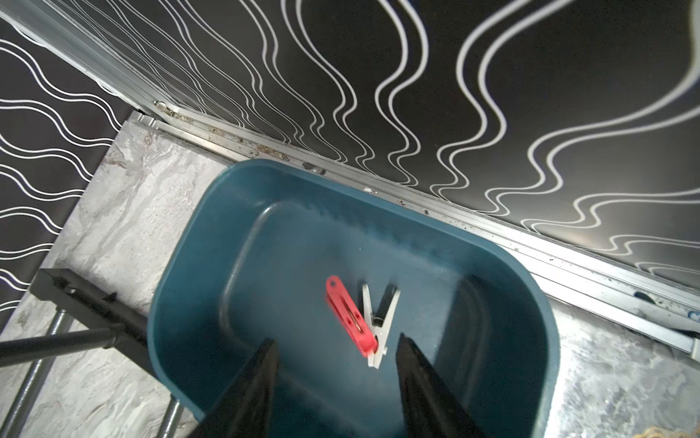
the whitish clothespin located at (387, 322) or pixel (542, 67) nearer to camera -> Pixel (542, 67)
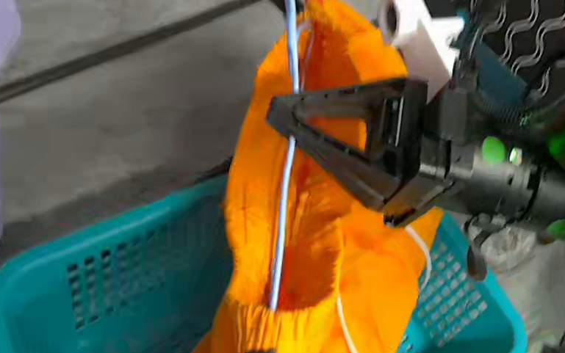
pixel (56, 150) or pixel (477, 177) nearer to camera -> Pixel (477, 177)
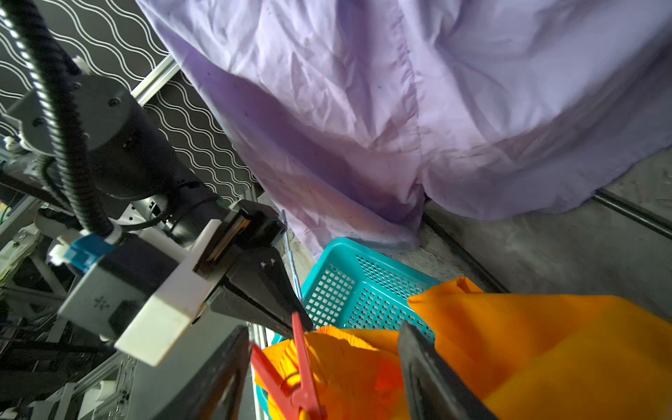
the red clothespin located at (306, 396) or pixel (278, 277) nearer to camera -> The red clothespin located at (306, 396)
